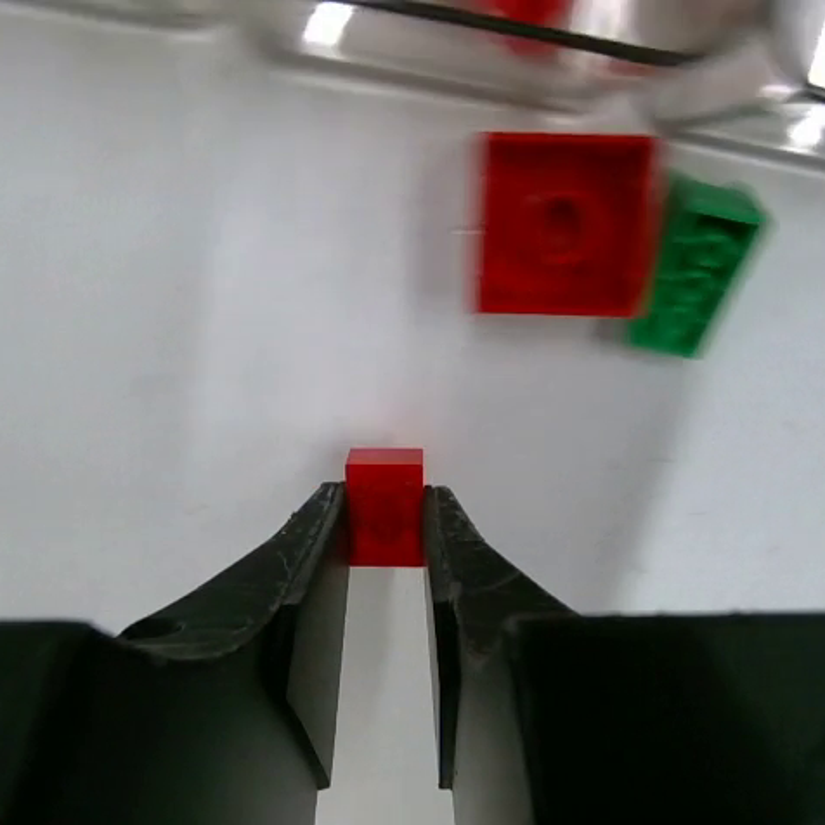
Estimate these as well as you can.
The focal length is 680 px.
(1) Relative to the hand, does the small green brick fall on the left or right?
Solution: right
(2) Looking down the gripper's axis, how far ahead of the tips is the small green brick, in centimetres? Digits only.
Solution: 2.8
